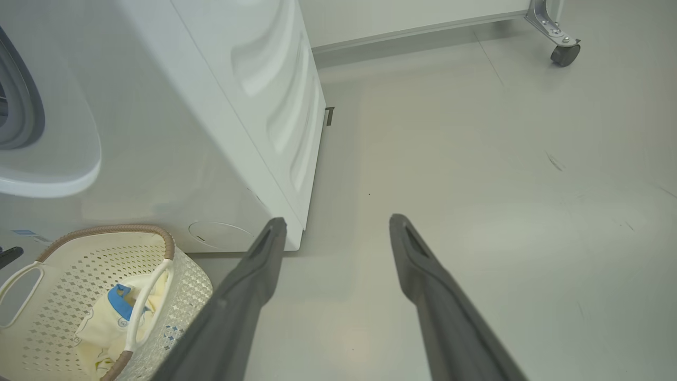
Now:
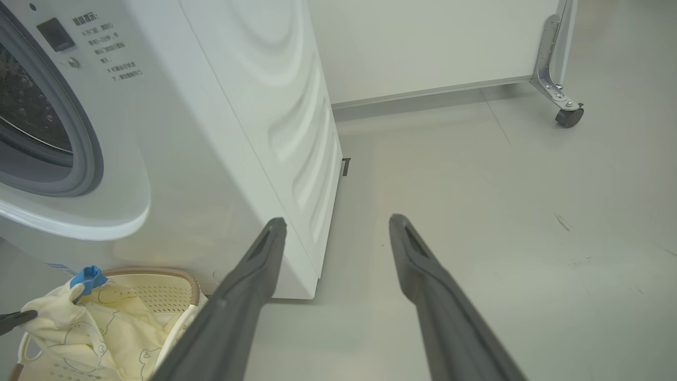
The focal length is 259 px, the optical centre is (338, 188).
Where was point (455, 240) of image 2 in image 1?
[445, 185]
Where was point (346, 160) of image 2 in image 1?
[329, 109]
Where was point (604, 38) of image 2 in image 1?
out of view
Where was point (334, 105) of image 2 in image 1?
[315, 48]
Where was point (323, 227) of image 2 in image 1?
[306, 177]
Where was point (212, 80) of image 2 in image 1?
out of view
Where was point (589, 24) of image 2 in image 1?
out of view
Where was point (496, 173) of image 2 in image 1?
[488, 115]
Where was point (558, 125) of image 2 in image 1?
[554, 64]
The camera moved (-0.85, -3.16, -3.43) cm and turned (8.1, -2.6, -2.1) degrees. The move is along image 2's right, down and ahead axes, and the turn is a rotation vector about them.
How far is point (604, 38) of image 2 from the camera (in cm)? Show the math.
In image 1: out of view, so can't triangulate
Depth ≈ 92.1 cm
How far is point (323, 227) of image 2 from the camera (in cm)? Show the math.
In image 1: (306, 177)
Lens distortion: small
With the camera's turn undone = (306, 177) rotated by (-8.1, 2.6, 2.1) degrees = (318, 213)
Parallax in y = 213 − 227 = -14 px
Pixels from centre = 213 − 188 = 25 px
Depth = (focal length × move down − pixels from centre × move ahead) ÷ parallax = (259 × (-3.16) − 25 × (-3.43)) ÷ (-14) = (-818.44 − (-85.75)) ÷ (-14) = -732.69 ÷ (-14) = 52.3 cm
